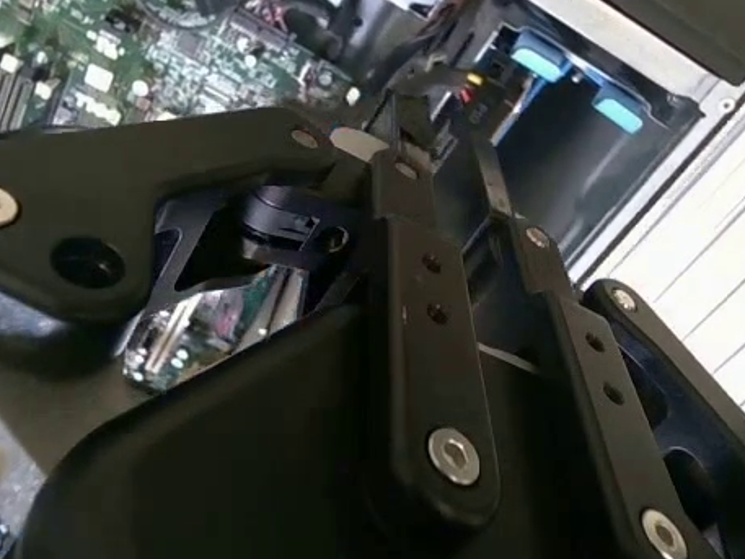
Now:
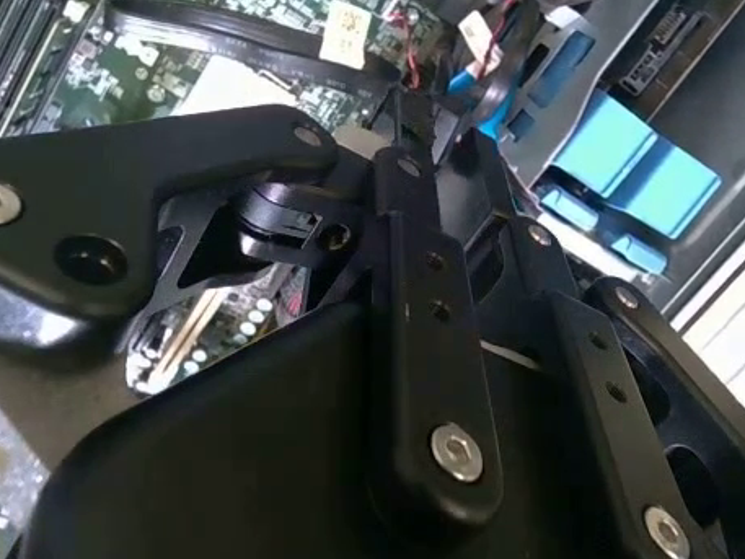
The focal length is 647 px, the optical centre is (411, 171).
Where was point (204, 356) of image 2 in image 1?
[186, 356]
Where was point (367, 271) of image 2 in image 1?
on the gripper
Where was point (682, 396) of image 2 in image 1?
on the gripper
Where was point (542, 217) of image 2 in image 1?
hidden
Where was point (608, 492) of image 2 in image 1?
on the gripper
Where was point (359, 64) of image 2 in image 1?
hidden
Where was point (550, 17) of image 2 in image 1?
hidden
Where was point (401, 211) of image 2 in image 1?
on the gripper
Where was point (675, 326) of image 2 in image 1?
hidden
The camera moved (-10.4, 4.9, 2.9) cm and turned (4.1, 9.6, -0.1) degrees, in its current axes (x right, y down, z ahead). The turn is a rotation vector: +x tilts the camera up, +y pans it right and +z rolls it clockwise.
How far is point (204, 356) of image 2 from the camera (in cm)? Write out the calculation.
Match in image 1: (186, 356)
Lens distortion: small
Without the rotation = (186, 356) rotated by (-4.1, -9.6, 0.1) degrees = (48, 424)
Shift in x = 48 − 204 = -156 px
Pixels from centre = 48 − 411 = -363 px
Depth = (focal length × move right − pixels from centre × move ahead) / shift = (647 × (-10.4) − (-363) × 2.9) / (-156) = (-6728.8 − (-1052.7)) / (-156) = -5676.1 / (-156) = 36.4 cm
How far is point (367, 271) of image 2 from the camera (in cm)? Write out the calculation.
Match in image 1: it moves with the camera, so can't triangulate
Estimated depth ≈ 9.5 cm
